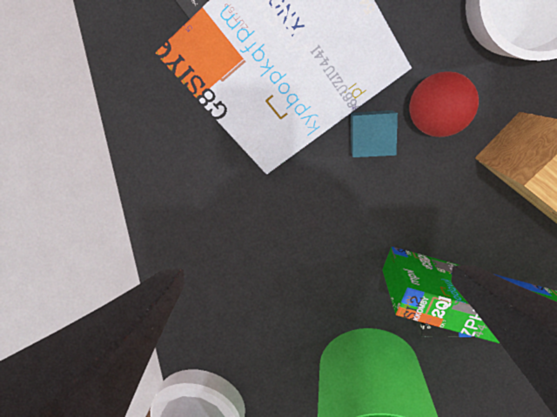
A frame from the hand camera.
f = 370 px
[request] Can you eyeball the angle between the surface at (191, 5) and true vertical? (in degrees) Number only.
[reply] 90
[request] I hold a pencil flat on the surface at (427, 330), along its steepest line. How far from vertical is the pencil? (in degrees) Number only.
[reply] 89
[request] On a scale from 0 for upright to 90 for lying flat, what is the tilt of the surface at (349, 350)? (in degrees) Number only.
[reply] 1
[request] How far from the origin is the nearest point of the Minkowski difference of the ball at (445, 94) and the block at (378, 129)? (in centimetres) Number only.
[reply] 0.8
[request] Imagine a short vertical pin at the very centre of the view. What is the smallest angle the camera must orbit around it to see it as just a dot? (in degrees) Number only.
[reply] 21
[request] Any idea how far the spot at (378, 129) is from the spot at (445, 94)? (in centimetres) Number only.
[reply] 4.4
